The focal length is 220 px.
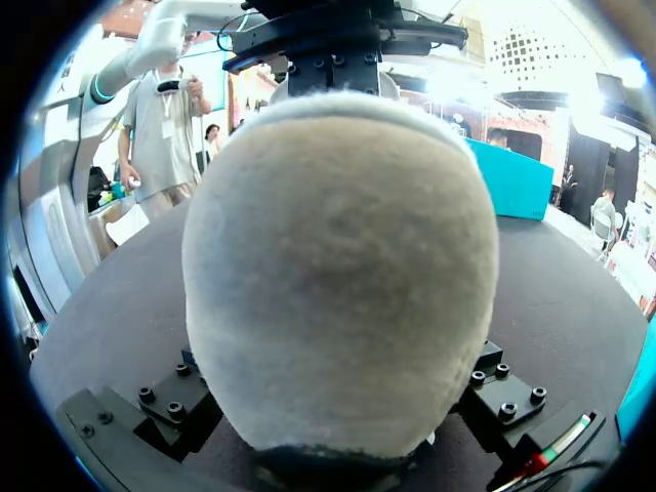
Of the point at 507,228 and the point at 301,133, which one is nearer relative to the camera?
the point at 301,133

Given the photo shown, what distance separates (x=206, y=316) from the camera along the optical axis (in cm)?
4.1

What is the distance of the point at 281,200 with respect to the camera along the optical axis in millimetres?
36

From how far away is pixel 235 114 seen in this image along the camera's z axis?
10.921 feet

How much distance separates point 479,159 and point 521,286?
9.71 inches

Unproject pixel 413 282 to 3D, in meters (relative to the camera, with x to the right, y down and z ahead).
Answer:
(0.013, 0.006, 0.038)

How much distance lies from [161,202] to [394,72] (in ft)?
20.010

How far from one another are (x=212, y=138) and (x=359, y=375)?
3691 mm

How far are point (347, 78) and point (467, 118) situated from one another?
6379 mm

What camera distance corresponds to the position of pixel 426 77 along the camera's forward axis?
4021mm

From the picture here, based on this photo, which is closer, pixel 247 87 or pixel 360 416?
pixel 360 416

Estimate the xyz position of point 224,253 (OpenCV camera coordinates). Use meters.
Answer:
(-0.023, 0.000, 0.038)

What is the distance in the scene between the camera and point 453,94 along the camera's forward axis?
13.282ft

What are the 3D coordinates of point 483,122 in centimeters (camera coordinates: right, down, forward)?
(383.8, -354.7, 417.2)

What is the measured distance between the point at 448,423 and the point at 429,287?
0.098 metres

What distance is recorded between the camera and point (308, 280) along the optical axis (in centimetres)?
3.7

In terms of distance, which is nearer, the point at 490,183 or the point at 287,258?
the point at 287,258

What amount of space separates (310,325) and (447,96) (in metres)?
6.475

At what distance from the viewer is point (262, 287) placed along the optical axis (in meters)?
0.037

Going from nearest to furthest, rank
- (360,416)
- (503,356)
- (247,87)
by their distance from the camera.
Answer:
(360,416)
(503,356)
(247,87)

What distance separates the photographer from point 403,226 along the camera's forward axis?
0.037 metres

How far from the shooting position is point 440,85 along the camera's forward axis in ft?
13.249

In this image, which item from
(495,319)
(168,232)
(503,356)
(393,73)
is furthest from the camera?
(393,73)
